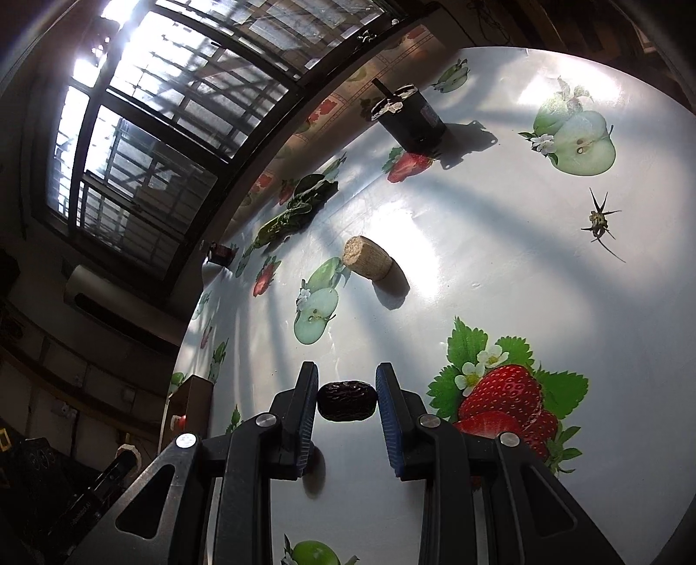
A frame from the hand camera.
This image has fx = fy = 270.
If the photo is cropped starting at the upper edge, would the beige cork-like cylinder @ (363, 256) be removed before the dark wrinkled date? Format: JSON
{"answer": "yes"}
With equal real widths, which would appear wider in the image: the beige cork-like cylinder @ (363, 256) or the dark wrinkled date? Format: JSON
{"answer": "the dark wrinkled date"}
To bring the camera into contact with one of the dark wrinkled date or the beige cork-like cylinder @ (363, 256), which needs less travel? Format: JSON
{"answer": "the dark wrinkled date"}
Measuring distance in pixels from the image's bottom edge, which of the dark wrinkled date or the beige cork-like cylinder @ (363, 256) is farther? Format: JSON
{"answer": "the beige cork-like cylinder"}
